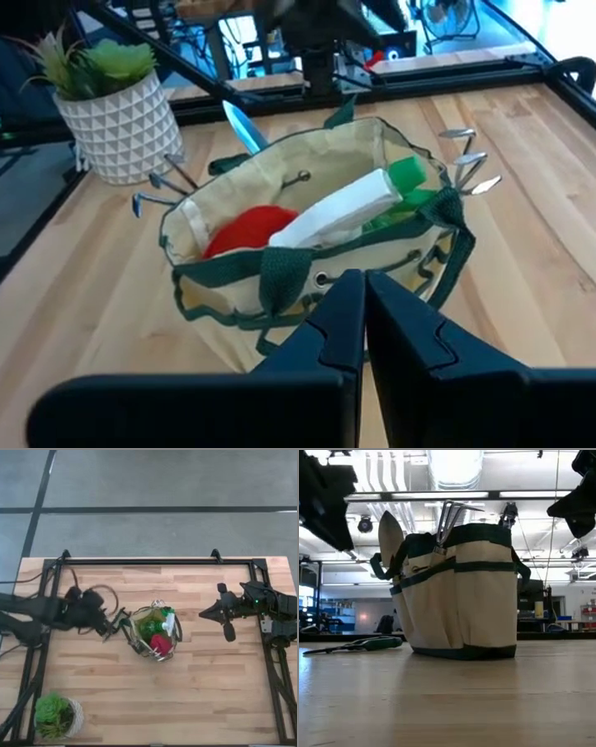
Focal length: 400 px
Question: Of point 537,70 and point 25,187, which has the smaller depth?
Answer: point 537,70

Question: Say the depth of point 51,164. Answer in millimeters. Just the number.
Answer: 2596

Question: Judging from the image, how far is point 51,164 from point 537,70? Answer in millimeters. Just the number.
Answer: 2745

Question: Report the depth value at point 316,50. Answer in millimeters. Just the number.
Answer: 617

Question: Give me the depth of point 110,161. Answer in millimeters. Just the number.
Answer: 556

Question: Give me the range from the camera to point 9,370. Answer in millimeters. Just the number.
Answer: 370

